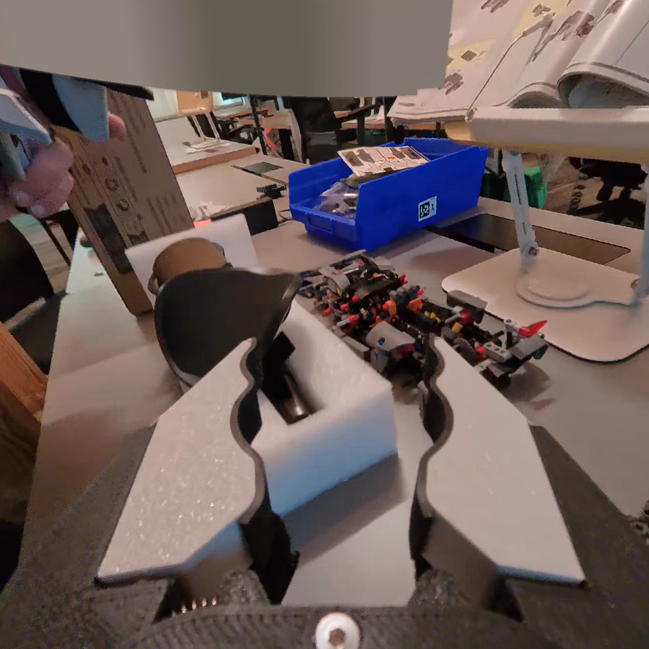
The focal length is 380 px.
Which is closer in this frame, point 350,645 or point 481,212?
point 350,645

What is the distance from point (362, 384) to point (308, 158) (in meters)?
3.029

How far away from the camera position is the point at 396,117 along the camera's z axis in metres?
0.520

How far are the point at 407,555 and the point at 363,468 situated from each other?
67mm

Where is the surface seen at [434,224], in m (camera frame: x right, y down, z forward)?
(0.193, -0.165, 0.678)

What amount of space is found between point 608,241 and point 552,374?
30.6 cm

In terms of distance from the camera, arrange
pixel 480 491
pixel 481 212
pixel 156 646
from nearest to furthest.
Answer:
pixel 156 646 < pixel 480 491 < pixel 481 212

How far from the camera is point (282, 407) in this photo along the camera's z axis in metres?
0.263

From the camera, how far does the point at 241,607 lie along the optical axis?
0.048 metres

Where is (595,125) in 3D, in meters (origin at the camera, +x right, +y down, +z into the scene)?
(0.197, -0.140, 0.287)

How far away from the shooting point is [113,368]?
45.7 centimetres

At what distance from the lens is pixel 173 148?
96.02 inches

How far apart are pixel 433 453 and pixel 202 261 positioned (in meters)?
0.323

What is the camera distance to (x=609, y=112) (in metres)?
0.280

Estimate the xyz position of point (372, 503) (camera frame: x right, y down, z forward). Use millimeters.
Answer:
(33, 123, 242)

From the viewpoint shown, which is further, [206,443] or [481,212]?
[481,212]

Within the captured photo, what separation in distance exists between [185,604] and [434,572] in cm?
4.1

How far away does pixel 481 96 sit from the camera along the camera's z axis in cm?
41.5

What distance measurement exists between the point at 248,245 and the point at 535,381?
0.316 metres

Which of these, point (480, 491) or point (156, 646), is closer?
point (156, 646)

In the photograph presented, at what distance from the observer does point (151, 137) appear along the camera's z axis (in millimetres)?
499

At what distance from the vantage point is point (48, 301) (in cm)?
137.8

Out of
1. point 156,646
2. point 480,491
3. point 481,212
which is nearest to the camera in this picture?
point 156,646
